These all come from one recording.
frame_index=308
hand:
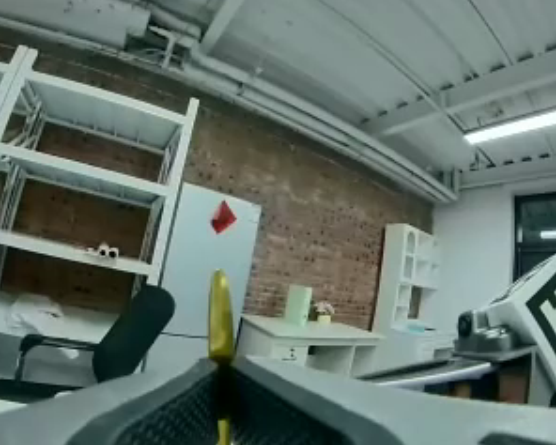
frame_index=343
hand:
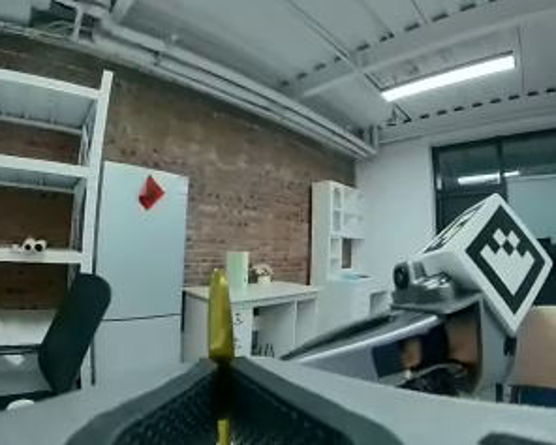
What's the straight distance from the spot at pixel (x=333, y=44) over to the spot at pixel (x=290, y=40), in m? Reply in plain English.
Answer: Somewhere around 0.39 meters.
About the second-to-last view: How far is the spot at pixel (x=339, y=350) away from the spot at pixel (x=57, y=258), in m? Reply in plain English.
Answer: 2.36 meters
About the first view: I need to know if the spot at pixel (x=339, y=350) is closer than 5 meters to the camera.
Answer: Yes.
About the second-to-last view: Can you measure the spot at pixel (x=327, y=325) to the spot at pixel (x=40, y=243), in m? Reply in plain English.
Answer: They're about 2.41 meters apart.
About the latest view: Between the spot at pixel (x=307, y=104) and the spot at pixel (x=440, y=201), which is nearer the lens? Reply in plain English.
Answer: The spot at pixel (x=307, y=104), by the look of it.
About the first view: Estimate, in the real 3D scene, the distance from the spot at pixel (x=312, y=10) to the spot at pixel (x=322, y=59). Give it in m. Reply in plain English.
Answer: ~0.52 meters
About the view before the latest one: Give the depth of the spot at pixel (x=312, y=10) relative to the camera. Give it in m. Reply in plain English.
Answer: It's 1.78 meters away.
